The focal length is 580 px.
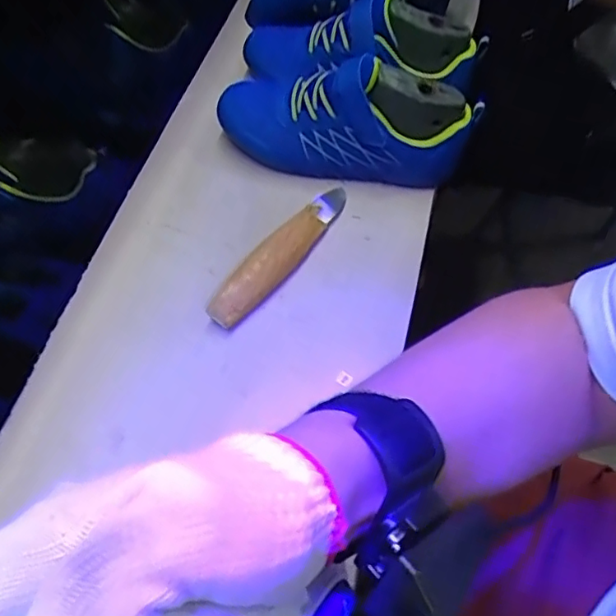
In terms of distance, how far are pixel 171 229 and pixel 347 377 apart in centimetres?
20.0

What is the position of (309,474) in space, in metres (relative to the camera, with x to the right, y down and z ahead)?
(0.001, 0.058, 0.203)

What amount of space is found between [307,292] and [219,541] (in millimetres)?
327

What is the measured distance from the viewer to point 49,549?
160 mm

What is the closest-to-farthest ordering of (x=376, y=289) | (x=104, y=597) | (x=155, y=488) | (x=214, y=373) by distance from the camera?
(x=104, y=597), (x=155, y=488), (x=214, y=373), (x=376, y=289)

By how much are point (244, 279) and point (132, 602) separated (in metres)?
0.318

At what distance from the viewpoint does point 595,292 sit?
319 millimetres

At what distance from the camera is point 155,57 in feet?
2.127

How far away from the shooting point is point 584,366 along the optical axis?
0.312 m

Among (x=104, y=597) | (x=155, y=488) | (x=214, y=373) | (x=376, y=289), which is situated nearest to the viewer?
(x=104, y=597)

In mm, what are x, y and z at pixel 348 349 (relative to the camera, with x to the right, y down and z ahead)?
(31, 32, 452)

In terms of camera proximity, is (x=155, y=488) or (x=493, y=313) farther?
(x=493, y=313)

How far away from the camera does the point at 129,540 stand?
0.150 m

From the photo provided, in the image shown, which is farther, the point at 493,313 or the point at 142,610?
the point at 493,313

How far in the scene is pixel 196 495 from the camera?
0.162m

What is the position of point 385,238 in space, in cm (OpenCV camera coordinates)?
(6.7, -6.0, 50.7)

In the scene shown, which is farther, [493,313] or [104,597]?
[493,313]

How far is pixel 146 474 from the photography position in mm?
171

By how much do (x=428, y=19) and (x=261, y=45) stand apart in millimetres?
163

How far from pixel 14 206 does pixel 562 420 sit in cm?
47.7

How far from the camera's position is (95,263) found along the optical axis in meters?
0.481

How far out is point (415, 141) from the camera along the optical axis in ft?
1.629

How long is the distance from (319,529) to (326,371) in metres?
0.247
